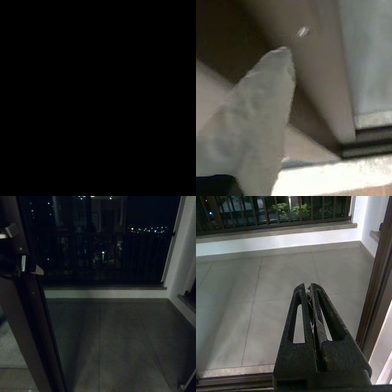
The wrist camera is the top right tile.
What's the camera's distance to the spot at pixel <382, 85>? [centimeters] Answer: 130.7
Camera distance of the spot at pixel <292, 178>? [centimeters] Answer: 127.5
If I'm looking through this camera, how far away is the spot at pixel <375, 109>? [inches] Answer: 51.3
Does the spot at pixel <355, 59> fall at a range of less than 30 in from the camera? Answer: no
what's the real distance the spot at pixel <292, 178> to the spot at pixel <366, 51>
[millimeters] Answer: 538
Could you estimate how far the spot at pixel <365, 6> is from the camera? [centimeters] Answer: 136.3
